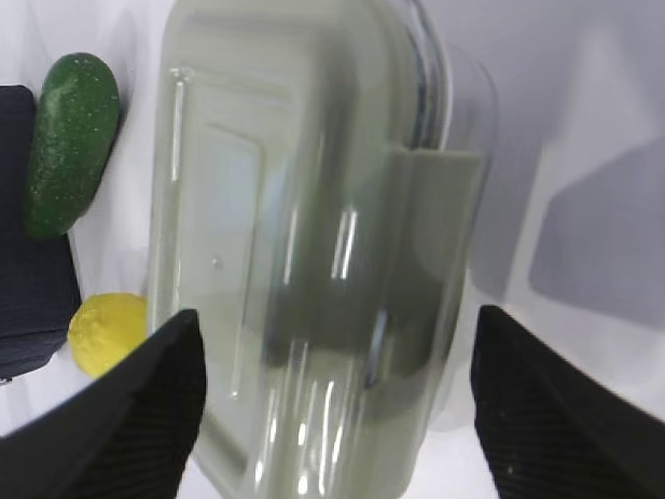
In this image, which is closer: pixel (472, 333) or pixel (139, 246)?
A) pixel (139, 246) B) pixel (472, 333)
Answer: B) pixel (472, 333)
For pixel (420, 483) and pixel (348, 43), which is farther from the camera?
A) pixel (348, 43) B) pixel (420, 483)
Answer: B) pixel (420, 483)
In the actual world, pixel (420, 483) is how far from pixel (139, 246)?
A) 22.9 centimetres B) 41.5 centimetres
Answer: A) 22.9 centimetres
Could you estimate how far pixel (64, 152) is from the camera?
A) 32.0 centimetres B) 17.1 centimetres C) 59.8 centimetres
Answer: A) 32.0 centimetres
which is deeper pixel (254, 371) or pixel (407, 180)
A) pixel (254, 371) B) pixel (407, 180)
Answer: A) pixel (254, 371)
